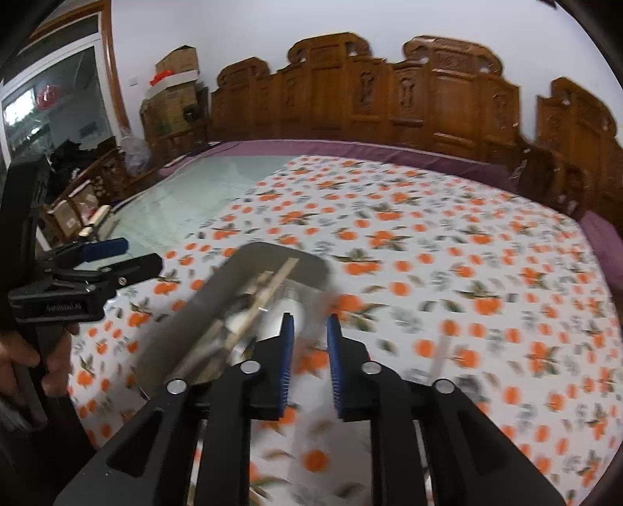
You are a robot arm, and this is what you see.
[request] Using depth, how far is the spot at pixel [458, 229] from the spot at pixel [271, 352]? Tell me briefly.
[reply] Around 0.373 metres.
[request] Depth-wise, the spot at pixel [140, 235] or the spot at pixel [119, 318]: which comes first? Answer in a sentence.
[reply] That's the spot at pixel [119, 318].
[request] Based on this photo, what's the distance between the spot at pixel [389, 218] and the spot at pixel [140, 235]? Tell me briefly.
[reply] Just about 0.554 metres.
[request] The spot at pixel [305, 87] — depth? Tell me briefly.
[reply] Roughly 1.148 metres.
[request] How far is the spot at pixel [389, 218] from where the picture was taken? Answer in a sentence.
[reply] That's 0.380 metres.
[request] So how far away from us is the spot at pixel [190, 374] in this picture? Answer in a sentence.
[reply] I'd say 0.200 metres.
